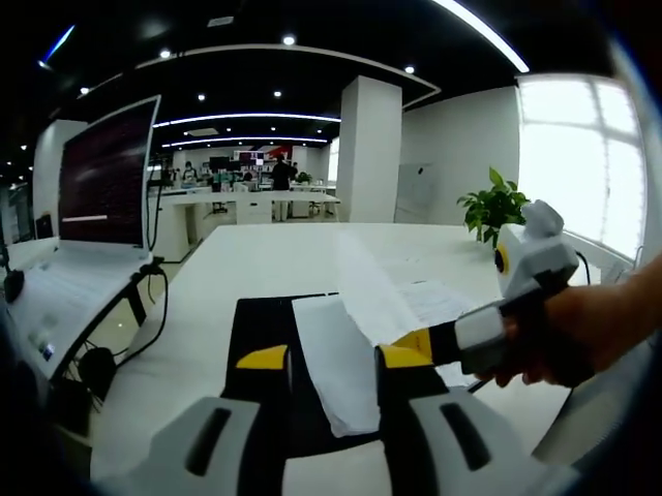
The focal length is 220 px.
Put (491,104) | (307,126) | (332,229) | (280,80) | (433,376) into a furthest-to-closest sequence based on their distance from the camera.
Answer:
(307,126)
(280,80)
(491,104)
(332,229)
(433,376)

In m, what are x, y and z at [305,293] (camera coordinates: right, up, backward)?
(-0.059, -0.097, -0.451)

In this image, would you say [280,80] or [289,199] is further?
[280,80]

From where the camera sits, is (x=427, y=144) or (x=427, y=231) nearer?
(x=427, y=231)

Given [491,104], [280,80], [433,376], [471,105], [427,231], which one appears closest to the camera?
[433,376]

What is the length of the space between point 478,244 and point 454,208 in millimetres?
2061

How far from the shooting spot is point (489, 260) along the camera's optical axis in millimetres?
722

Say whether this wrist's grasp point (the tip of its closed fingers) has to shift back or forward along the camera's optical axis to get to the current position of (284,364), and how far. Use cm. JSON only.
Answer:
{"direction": "back", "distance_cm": 2.8}

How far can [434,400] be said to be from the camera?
5.2 cm

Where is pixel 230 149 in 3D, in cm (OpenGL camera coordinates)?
(-306.9, 293.4, -546.1)

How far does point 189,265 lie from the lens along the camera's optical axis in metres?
0.535

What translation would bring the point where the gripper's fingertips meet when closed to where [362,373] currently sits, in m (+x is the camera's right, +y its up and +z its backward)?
(0.034, -0.106, -0.135)

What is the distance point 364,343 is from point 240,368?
26.1 cm

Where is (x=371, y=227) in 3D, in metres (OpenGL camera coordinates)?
(0.198, 0.106, -1.120)

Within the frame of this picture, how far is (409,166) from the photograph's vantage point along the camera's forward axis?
3.407 meters

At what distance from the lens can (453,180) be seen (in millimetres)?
2688

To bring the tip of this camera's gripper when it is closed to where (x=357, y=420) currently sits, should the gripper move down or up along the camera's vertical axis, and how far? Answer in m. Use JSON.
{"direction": "down", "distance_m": 0.129}

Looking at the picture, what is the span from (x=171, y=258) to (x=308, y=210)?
3.439 meters

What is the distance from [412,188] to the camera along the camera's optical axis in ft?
11.219

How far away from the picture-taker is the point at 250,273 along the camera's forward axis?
0.526m

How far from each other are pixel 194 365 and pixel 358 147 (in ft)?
9.619

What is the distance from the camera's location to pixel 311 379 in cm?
24.0

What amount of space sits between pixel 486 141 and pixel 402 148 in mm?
1872

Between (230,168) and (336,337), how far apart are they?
5.785 meters

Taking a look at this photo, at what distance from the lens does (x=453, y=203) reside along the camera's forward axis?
106.93 inches

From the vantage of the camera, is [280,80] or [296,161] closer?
[280,80]

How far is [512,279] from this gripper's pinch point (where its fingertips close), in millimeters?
142
